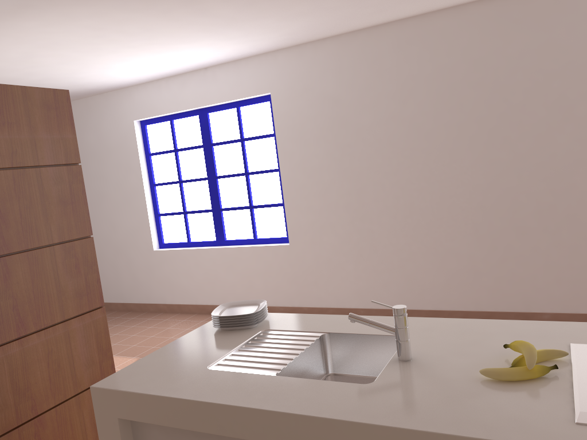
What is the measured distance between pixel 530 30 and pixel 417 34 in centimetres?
82

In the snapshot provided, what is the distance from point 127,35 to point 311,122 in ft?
5.60

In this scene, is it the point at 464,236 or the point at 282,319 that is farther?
the point at 464,236

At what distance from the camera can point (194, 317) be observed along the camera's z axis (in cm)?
536

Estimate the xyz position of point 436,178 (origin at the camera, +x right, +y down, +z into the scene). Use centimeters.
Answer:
(116, -34, 413)

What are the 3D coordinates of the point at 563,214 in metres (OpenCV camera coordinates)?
(1.99, -0.04, 3.75)

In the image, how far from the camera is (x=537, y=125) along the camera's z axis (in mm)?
3741

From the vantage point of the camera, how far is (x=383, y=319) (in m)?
2.02

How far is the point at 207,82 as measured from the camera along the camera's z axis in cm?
499

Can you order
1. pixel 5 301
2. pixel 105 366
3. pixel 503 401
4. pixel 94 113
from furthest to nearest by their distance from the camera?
1. pixel 94 113
2. pixel 105 366
3. pixel 5 301
4. pixel 503 401

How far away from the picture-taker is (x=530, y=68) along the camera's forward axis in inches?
146

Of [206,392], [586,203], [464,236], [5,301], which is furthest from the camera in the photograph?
[464,236]

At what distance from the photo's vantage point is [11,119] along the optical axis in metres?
2.44

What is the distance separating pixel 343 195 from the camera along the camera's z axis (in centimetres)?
452

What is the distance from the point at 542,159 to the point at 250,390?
10.3 feet

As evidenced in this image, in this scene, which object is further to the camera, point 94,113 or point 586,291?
point 94,113

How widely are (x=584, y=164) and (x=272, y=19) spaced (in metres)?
2.46

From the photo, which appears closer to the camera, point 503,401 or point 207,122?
point 503,401

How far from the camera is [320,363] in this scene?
1928mm

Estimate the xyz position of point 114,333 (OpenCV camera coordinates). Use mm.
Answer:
(-1796, 1145, 5113)

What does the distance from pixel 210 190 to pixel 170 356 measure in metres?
3.50

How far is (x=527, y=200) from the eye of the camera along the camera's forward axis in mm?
3843

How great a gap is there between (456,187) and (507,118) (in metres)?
0.63
